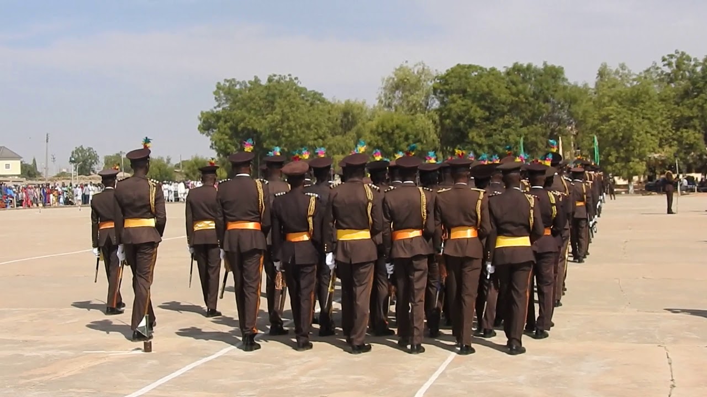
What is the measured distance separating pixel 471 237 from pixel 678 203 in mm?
37306

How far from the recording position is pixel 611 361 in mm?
8664

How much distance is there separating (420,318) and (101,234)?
5.40m

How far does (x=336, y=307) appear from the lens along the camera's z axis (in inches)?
501

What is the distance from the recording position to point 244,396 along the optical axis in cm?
755

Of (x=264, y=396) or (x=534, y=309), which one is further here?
(x=534, y=309)

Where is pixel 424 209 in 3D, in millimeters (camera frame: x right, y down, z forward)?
(773, 123, 9406)

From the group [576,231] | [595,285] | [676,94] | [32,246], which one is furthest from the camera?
[676,94]

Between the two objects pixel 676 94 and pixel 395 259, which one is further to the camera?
pixel 676 94

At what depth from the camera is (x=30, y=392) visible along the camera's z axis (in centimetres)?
775

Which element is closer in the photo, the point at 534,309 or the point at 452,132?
the point at 534,309

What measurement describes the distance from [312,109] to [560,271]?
226ft

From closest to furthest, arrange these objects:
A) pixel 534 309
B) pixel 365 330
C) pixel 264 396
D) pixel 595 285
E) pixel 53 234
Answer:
pixel 264 396, pixel 365 330, pixel 534 309, pixel 595 285, pixel 53 234

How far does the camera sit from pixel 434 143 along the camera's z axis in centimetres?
7056

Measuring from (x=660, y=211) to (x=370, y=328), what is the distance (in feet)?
96.9

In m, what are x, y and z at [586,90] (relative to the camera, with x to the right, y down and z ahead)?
(21.53, -9.96, 79.69)

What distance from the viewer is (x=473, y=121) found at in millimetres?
70062

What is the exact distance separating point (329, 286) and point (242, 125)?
225 feet

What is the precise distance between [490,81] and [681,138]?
599 inches

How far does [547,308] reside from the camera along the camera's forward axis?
998cm

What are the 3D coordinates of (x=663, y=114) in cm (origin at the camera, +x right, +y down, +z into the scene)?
(2355, -636, 6569)

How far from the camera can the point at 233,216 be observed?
9.63 meters

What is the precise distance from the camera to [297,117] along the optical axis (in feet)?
251
